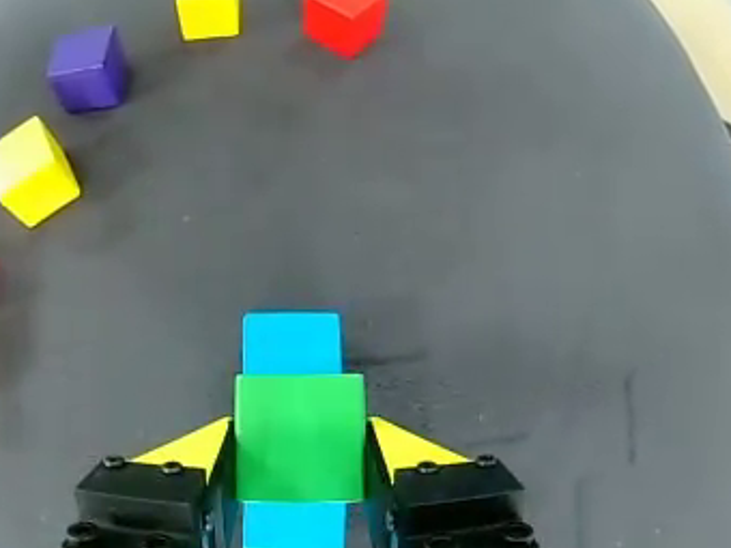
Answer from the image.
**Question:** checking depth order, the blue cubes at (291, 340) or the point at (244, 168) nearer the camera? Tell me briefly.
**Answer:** The blue cubes at (291, 340) is closer to the camera.

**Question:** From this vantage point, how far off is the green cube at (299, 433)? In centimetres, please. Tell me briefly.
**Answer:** The green cube at (299, 433) sits about 9.5 centimetres away.

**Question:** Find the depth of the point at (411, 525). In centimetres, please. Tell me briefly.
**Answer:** About 6.7 centimetres.

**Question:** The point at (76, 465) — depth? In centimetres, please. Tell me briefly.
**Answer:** Somewhere near 13.6 centimetres.

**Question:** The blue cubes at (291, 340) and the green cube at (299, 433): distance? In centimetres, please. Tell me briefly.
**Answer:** Best guess: 4.4 centimetres.

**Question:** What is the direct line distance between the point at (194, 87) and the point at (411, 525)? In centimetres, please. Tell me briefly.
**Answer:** Best guess: 20.6 centimetres.

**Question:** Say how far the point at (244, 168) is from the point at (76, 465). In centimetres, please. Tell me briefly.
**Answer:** The distance is about 14.1 centimetres.

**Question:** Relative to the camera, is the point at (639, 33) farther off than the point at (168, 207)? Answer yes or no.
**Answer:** yes

